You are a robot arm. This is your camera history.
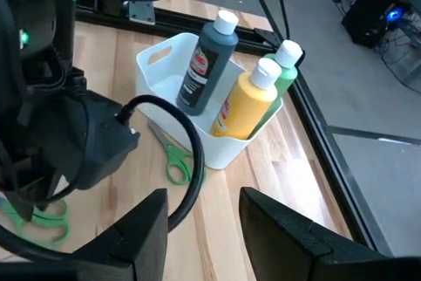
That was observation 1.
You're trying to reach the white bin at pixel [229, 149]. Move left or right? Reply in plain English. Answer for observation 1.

Right, judging by the image.

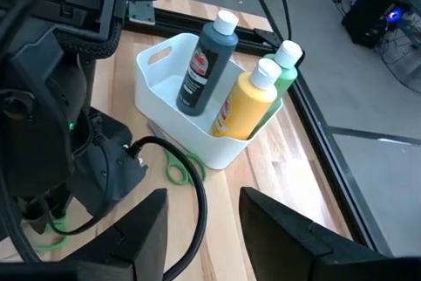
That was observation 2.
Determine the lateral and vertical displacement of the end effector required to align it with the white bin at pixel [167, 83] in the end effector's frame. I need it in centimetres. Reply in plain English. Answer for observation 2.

The offset is 3.8 cm left and 0.2 cm up.

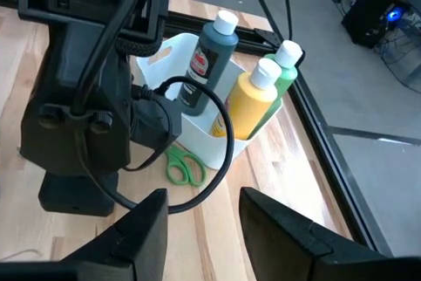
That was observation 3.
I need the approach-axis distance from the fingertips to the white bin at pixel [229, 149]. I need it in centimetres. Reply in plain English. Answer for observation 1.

25.7 cm more.

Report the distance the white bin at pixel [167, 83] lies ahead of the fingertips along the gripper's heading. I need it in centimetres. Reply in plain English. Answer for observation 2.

It's 40.3 cm.

